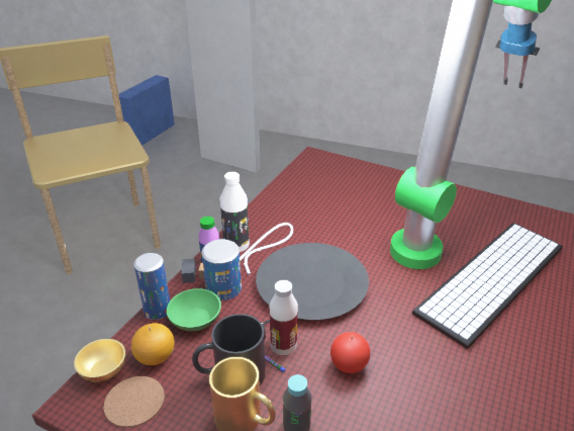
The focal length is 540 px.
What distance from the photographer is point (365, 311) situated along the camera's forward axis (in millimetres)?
1111

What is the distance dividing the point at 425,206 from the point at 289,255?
32.6 centimetres

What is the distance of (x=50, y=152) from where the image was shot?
230.9 centimetres

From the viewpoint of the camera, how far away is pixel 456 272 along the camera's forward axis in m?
1.19

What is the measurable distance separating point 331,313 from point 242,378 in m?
0.25

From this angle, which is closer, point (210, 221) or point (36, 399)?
point (210, 221)

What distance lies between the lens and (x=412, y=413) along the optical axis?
91.7 centimetres

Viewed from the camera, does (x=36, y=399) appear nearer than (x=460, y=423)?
No

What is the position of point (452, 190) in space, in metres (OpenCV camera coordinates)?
(0.350, -0.052, 1.133)

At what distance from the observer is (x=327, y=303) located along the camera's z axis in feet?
3.69

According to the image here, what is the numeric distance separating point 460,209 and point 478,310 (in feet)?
1.26

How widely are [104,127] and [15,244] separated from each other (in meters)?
0.67

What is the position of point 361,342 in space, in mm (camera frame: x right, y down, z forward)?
(132, 225, 962)

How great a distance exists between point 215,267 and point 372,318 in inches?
12.99

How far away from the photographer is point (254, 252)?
4.139ft

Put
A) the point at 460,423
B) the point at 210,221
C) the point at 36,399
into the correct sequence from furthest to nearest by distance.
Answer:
the point at 36,399
the point at 210,221
the point at 460,423

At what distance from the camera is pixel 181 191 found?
2.91 metres

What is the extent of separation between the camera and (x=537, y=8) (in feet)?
3.37

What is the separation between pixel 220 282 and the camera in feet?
3.62

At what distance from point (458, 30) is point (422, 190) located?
12.77 inches

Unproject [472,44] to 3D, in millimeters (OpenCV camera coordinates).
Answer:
(336, -311, 965)

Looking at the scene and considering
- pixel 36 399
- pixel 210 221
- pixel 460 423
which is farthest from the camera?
pixel 36 399
